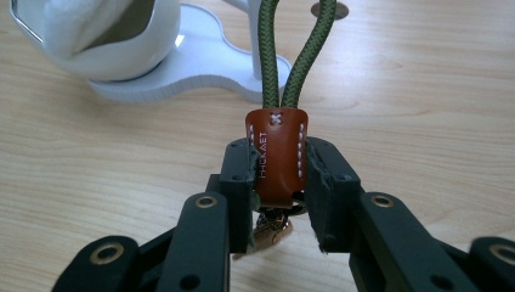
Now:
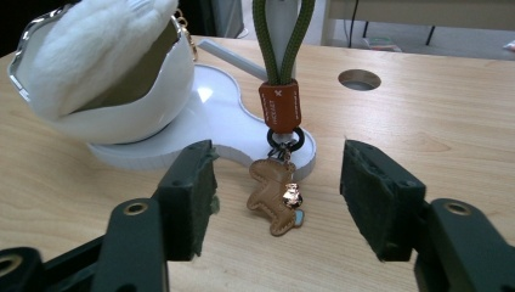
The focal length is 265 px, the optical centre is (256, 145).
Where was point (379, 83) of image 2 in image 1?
[347, 12]
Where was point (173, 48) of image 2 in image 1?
out of view
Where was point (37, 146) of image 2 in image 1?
[41, 90]
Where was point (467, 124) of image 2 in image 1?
[417, 45]
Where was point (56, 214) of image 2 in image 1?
[80, 142]
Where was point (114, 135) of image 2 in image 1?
[119, 70]
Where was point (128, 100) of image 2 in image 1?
[129, 36]
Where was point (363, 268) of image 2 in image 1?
hidden
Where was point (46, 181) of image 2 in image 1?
[62, 118]
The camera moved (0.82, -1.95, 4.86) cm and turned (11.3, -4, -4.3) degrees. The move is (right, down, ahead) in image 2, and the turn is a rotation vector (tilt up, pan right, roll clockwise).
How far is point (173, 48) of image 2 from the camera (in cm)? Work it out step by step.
Same point in image 1: out of view, so can't triangulate
Depth by eye ≈ 19.8 cm
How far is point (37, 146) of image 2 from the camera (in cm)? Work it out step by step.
Same point in image 1: (41, 90)
Lens distortion: small
Without the rotation = (41, 90) rotated by (-11.3, 4, 4.3) degrees = (77, 130)
Shift in x = 77 − 37 = 40 px
Pixels from centre = 77 − 256 = -179 px
Depth = (focal length × move right − pixels from centre × move ahead) / shift = (265 × 0.82 − (-179) × 4.86) / 40 = (217.3 − (-869.94)) / 40 = 1087.24 / 40 = 27.2 cm
